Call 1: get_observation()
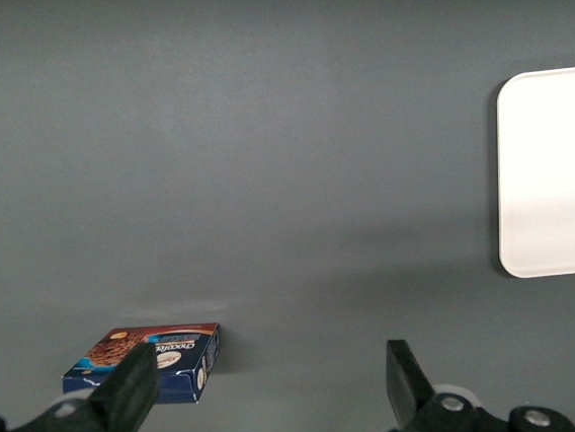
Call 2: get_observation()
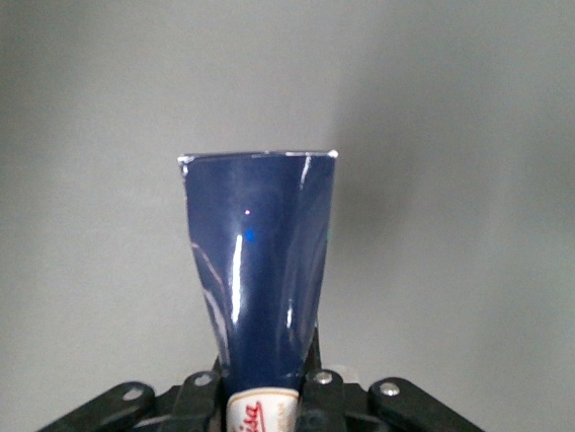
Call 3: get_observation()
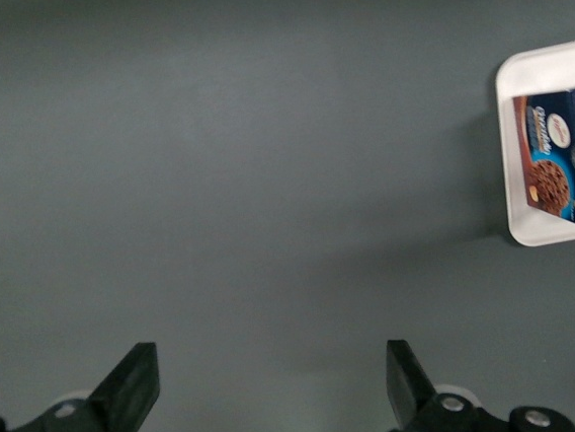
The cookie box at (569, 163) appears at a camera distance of 38.2 cm.
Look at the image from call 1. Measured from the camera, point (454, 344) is 51.4 cm away.
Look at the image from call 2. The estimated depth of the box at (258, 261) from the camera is 11.5 cm.
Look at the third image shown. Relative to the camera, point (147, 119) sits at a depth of 49.4 cm.
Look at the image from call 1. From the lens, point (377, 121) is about 45.1 cm away.
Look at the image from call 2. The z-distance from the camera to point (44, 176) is 38.9 cm.
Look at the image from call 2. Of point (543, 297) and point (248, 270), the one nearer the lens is point (248, 270).
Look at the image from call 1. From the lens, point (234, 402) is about 53.8 cm away.
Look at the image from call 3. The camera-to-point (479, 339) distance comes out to 54.8 cm.
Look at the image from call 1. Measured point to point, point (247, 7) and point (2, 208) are 37.9 cm apart.
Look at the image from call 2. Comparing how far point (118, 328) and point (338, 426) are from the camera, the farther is point (118, 328).
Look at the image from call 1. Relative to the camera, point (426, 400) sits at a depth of 10.6 cm.
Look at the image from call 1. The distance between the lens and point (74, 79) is 44.6 cm.
